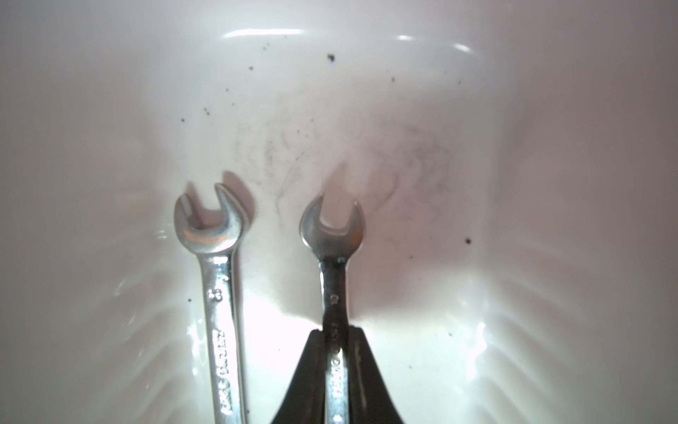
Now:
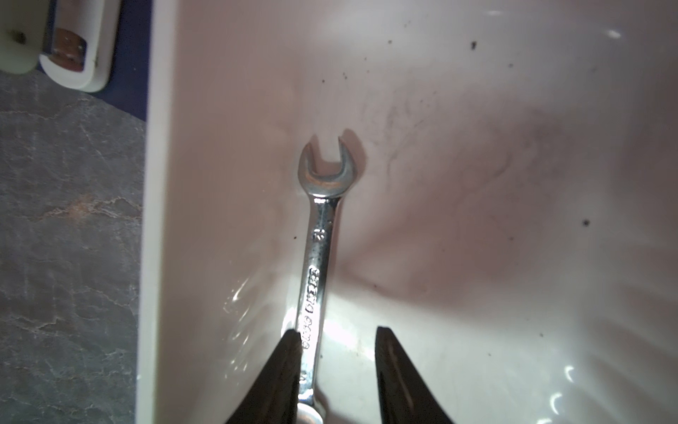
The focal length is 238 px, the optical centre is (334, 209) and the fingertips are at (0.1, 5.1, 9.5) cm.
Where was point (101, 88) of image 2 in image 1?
out of view
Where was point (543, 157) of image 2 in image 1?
[427, 174]
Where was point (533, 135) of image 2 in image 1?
[414, 154]
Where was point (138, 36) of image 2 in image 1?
out of view
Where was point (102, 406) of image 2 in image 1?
out of view
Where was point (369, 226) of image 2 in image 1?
[271, 270]
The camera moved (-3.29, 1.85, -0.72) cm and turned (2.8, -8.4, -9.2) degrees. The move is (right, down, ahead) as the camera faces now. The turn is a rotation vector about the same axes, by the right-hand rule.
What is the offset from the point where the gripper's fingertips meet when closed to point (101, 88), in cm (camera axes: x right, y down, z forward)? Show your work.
Match in image 1: out of view, so can't triangulate
Estimated depth ≈ 11.4 cm
Right of the camera ≈ -11.2 cm
Down from the camera ≈ -5.5 cm
From the fingertips = (right, down, depth) − fingertips = (-11.2, -5.5, 11.4) − (0.1, 5.1, 9.5) = (-11.3, -10.6, 1.9) cm
Is that point where the fingertips would close? no
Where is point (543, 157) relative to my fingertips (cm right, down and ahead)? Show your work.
Match in image 1: (427, 174)
Lens distortion: small
With the camera's turn undone = (427, 174) rotated by (-2.8, 8.4, 9.2) degrees = (473, 203)
Shift in x = 473 − 543 = -70 px
Pixels from centre = 473 − 334 = 139 px
Depth = (focal length × move right − pixels from centre × move ahead) / shift = (238 × (-3.29) − 139 × (-0.72)) / (-70) = (-783.02 − (-100.08)) / (-70) = -682.94 / (-70) = 9.8 cm
Right of the camera = (x − centre x) × depth / focal length = (543 − 334) × 9.8 / 238 = 8.6 cm
Down from the camera = (y − centre y) × depth / focal length = (157 − 209) × 9.8 / 238 = -2.1 cm
From the fingertips = (right, down, depth) − fingertips = (8.6, -2.1, 9.8) − (0.1, 5.1, 9.5) = (8.5, -7.2, 0.3) cm
Is that point where the fingertips would close? no
